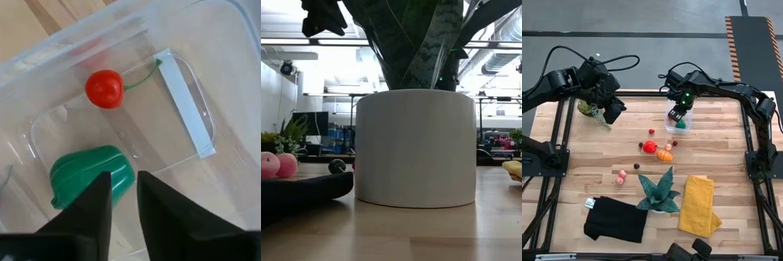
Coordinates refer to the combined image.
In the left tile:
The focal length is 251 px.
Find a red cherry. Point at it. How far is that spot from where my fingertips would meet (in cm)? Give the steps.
Where the fingertips would meet: at (128, 181), depth ≈ 10.9 cm
Red cherry: at (104, 87), depth ≈ 15.8 cm
Ahead = object depth − fingertip depth = 15.8 − 10.9 = 4.9 cm
Right of the fingertips ≈ -1.0 cm
Down from the fingertips ≈ -5.0 cm
Straight-line distance = √(ahead² + right² + down²) = √(4.9² + (-1.0)² + (-5.0)²) = 7.1 cm
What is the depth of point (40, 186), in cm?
20.4
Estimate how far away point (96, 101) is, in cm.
16.3
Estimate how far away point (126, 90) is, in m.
0.182
